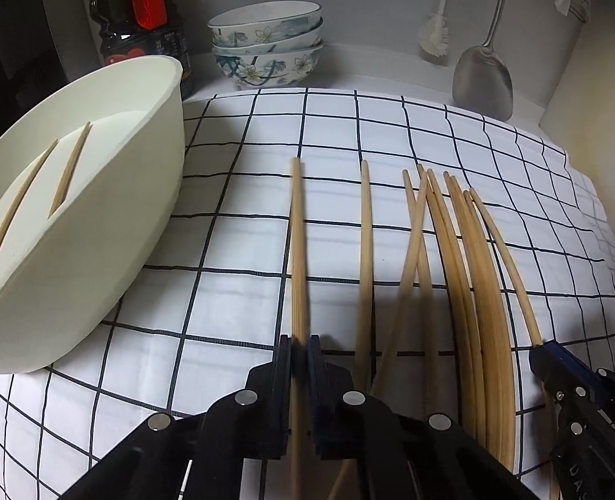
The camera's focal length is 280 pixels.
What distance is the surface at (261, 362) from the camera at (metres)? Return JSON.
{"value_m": 0.121}
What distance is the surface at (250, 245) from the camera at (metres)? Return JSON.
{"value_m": 0.157}
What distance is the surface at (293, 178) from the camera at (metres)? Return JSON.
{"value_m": 0.187}
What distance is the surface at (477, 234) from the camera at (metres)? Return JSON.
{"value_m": 0.167}
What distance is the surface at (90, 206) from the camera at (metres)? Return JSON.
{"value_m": 0.078}
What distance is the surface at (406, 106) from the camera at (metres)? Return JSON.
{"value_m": 0.236}
